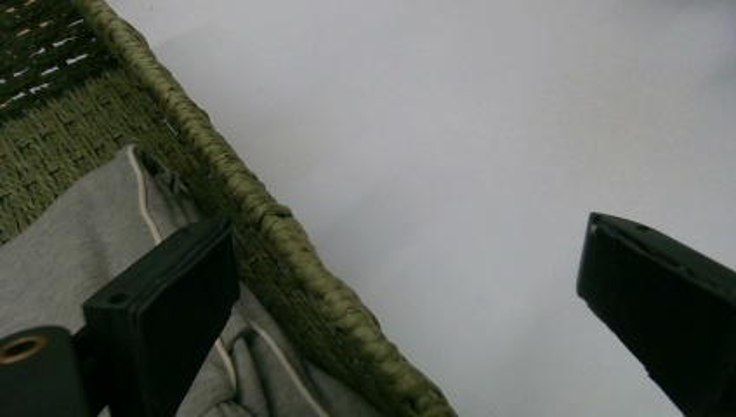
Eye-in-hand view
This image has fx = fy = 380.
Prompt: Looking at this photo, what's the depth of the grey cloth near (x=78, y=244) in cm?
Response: About 16.8 cm.

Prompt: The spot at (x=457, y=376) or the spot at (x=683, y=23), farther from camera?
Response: Probably the spot at (x=683, y=23).

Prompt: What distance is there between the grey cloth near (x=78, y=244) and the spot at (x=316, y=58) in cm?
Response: Looks like 19.0 cm.

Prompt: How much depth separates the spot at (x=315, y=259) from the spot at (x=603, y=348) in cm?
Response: 10.8 cm, approximately.

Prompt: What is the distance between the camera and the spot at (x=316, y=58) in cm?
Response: It's 27.6 cm away.

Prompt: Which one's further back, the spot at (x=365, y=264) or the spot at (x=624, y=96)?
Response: That's the spot at (x=624, y=96).

